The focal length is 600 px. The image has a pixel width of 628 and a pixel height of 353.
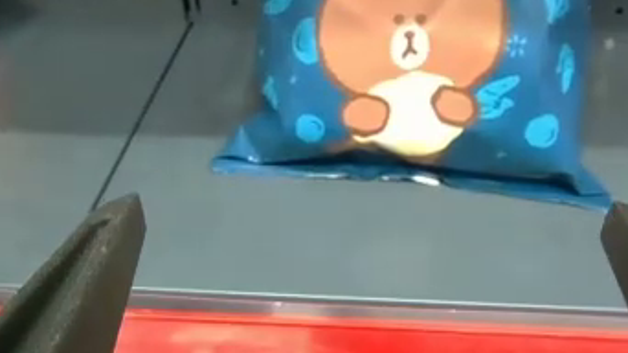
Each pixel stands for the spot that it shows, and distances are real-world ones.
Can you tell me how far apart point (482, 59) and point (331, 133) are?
7.5 centimetres

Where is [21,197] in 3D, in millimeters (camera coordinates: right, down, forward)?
(-147, 11, 308)

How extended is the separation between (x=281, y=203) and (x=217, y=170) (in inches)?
1.69

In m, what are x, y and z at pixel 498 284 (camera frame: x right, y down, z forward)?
(0.078, 0.045, 0.247)

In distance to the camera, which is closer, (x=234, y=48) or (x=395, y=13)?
(x=395, y=13)

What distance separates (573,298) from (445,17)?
132 mm

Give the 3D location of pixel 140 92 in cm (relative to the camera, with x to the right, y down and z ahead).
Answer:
(-10.6, -5.0, 38.0)

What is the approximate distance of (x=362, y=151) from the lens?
0.967 feet

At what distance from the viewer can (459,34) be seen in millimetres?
268

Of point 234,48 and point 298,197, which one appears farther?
point 234,48

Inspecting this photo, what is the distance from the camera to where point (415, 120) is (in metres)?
0.280

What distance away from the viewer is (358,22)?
0.274 m

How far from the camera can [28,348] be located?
3.28 inches

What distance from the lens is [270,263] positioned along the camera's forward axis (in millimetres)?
261

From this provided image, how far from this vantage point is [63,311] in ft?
0.289

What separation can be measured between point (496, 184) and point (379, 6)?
0.102 m

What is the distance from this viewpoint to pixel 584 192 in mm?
287

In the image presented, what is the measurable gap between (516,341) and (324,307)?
7.9cm

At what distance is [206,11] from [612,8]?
0.301 meters

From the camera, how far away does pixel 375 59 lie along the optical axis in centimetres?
27.6
